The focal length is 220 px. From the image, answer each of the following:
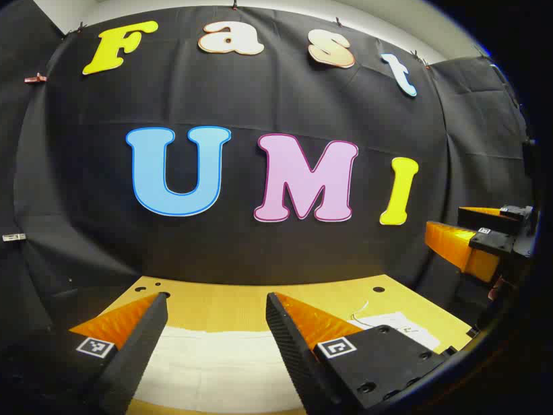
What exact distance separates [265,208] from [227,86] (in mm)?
460

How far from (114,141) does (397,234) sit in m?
1.116

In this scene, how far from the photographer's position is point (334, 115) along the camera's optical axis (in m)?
0.668

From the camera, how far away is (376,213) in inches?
29.19

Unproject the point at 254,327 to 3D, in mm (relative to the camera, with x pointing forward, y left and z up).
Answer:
(523, 37, -384)

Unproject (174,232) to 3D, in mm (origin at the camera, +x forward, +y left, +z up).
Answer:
(645, 329, -98)

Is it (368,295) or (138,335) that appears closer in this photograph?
(138,335)

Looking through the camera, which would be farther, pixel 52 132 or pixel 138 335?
pixel 52 132

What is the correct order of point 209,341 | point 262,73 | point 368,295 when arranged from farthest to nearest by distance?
point 368,295
point 262,73
point 209,341

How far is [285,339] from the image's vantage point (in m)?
0.104

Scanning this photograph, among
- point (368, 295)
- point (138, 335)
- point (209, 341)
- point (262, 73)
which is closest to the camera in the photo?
point (138, 335)

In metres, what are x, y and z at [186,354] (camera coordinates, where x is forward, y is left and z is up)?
(0.352, 0.170, -0.389)

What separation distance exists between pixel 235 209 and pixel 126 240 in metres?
0.422

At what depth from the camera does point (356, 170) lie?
2.296 feet

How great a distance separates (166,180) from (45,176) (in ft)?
1.767

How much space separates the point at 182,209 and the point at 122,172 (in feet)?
0.817

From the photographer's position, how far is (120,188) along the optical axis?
1.848ft

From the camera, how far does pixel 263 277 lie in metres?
0.754

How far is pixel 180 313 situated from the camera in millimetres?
539

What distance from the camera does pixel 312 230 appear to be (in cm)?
71.8

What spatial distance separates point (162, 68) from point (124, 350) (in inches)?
31.79

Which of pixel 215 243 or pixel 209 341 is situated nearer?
pixel 209 341

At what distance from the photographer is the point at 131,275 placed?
2.289 feet
